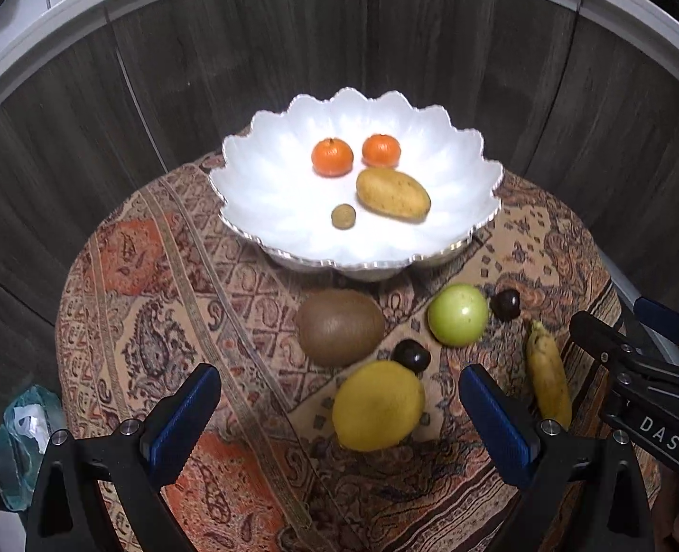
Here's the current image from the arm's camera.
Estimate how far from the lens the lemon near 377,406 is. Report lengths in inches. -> 6.1in
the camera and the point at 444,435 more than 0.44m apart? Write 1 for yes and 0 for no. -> 0
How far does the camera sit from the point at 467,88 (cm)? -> 36.8cm
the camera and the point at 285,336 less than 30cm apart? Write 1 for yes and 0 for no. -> 1
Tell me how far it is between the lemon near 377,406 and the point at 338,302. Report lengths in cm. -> 7.4cm
